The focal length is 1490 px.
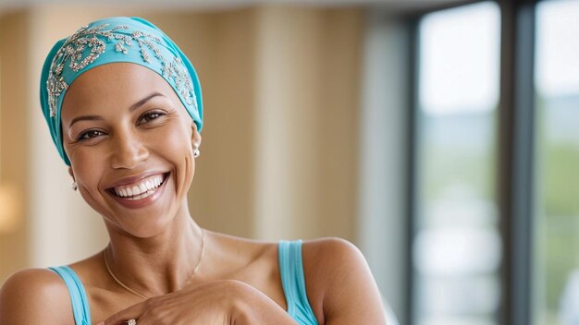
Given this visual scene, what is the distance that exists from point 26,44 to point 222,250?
8364 millimetres

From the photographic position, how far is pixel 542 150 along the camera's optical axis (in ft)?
27.6

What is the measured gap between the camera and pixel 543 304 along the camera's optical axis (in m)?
8.47

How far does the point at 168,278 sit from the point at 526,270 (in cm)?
645

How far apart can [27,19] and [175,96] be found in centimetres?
854

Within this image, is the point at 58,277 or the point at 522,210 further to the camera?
the point at 522,210

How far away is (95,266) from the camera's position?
2.36 metres

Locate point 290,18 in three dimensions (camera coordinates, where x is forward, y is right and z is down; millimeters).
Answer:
(10066, 9, -978)

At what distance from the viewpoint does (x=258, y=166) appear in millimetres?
10098

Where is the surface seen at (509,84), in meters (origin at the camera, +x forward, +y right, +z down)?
(8.47, 1.25, -0.44)

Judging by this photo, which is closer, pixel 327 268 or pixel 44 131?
pixel 327 268

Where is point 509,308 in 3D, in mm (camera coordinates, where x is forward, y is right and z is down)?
(8629, 1272, 849)

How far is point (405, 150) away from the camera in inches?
397

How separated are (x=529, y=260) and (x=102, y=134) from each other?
665 centimetres

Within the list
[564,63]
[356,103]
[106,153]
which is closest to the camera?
[106,153]

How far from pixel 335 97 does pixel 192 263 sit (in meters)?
7.64

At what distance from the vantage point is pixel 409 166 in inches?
397

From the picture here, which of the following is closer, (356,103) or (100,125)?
(100,125)

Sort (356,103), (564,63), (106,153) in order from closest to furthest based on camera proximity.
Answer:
1. (106,153)
2. (564,63)
3. (356,103)

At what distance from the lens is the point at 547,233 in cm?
843

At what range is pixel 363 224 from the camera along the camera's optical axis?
985cm

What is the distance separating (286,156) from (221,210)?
0.79 meters

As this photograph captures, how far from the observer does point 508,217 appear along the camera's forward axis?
8.53 metres
